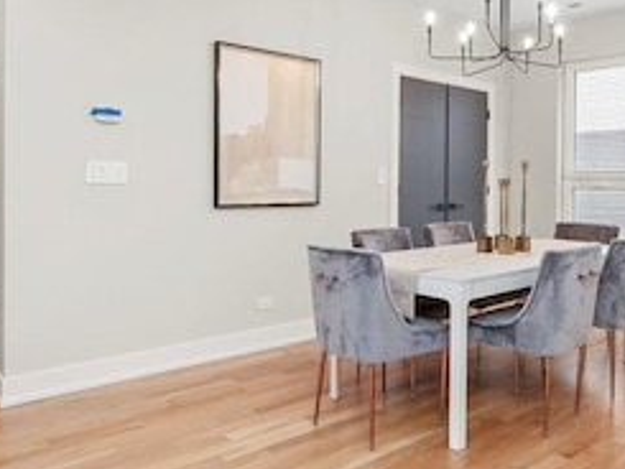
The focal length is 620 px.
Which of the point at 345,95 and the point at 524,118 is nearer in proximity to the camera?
the point at 345,95

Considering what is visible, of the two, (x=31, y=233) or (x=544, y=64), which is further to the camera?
(x=544, y=64)

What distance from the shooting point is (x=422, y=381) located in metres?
3.58

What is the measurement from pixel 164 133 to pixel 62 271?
3.15ft

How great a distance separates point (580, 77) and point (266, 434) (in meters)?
4.38

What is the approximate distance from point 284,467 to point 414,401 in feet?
3.02

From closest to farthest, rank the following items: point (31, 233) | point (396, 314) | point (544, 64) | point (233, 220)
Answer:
1. point (396, 314)
2. point (31, 233)
3. point (233, 220)
4. point (544, 64)

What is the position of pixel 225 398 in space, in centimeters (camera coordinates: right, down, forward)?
(-41, 85, 341)

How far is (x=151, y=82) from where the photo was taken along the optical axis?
381cm

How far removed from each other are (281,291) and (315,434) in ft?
5.45

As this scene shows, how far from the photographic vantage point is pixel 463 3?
5.12 m

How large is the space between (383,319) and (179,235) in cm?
177

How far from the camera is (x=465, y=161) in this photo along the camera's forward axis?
564 centimetres

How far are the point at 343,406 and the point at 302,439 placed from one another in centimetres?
43

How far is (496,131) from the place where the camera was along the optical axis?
5858 mm

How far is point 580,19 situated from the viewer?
17.2 ft

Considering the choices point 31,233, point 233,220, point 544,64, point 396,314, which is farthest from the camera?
point 544,64

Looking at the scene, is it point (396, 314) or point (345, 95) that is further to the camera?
point (345, 95)

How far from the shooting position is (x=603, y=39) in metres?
5.10

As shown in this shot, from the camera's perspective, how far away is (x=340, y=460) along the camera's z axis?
262 cm

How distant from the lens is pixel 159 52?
3.81m

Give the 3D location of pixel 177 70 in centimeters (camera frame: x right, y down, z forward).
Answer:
(-77, -101, 389)

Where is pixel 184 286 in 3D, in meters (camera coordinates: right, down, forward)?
(-0.73, 0.31, 4.04)
